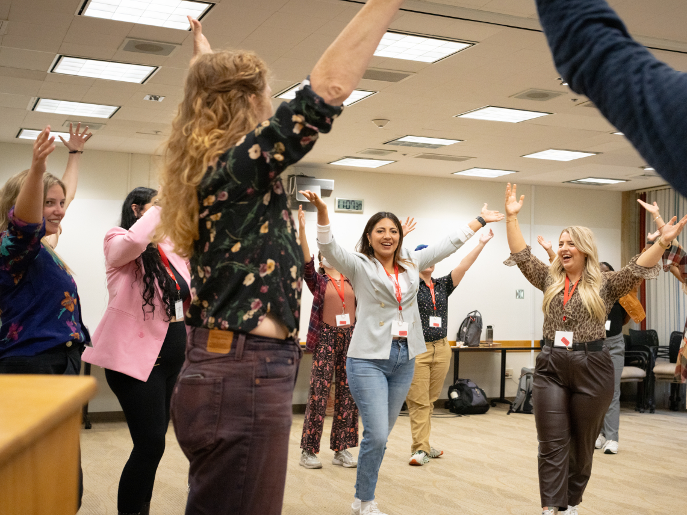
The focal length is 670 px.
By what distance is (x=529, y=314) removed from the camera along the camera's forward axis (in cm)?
1089

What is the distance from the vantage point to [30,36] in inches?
187

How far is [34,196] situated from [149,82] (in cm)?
388

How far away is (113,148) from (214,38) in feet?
14.4

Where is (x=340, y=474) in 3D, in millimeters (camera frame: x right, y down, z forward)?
(-24, 1773, 5481)

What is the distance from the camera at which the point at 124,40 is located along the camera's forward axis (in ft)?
15.8

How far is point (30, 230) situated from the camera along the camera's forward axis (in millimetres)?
2366

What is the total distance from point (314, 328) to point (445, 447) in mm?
1892

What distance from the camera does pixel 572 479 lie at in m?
3.75

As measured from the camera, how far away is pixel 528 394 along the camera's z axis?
941 centimetres

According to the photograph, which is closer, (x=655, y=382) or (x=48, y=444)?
(x=48, y=444)

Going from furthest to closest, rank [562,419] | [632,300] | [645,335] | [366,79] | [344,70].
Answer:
[645,335] → [632,300] → [366,79] → [562,419] → [344,70]

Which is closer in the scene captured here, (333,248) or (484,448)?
(333,248)

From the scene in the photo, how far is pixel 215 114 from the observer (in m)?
1.46

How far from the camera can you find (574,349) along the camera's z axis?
12.2 ft

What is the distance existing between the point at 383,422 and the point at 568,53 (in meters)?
3.10

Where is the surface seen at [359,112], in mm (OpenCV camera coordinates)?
(164, -1459, 6757)

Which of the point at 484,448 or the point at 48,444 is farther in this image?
the point at 484,448

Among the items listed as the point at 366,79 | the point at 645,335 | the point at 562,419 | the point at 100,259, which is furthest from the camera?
the point at 645,335

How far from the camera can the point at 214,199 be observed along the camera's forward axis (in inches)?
55.2

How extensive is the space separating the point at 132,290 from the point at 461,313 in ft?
26.1

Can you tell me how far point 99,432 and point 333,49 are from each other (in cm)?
712

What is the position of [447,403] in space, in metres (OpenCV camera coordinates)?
(1.50, 2.11, 9.65)
